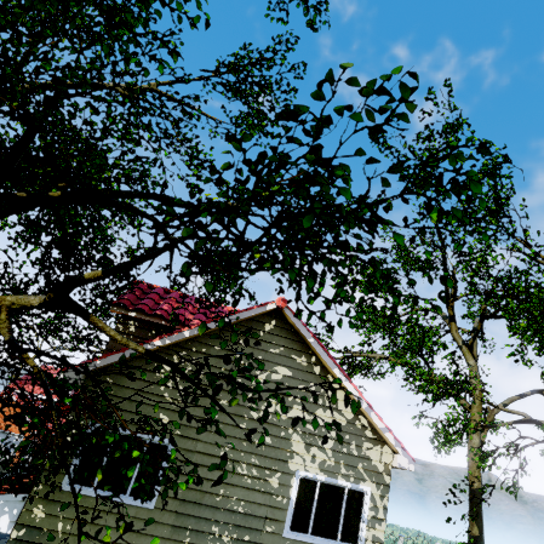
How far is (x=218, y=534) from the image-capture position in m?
9.04

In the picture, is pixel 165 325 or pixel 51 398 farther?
pixel 165 325

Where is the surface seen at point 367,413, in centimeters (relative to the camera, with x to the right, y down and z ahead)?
(261, 380, 1021)

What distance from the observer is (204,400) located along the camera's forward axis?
33.0 feet

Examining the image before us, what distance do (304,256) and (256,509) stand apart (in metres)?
7.97

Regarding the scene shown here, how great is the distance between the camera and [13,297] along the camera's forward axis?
4.75m

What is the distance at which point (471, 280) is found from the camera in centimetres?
2723

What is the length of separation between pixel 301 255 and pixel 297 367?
7409 millimetres

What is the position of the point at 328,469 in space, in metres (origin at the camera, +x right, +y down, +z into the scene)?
(1.50, 5.01, 9.82)

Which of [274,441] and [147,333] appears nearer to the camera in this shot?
[274,441]

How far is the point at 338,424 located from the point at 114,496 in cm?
326

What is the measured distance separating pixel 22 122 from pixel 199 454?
7731 mm

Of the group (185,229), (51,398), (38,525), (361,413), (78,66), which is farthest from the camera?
(361,413)

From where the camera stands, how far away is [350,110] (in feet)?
8.52

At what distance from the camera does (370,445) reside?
10.2m

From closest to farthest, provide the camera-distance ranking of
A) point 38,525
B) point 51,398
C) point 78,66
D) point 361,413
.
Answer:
point 51,398 → point 78,66 → point 38,525 → point 361,413

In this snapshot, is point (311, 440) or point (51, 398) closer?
point (51, 398)

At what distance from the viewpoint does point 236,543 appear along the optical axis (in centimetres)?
902

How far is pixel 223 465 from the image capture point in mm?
3125

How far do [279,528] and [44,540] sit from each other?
486cm

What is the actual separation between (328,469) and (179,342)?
5021 mm

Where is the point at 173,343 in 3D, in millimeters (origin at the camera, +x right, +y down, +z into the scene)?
(-2462, 1851, 10446)

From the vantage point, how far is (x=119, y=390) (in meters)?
9.91
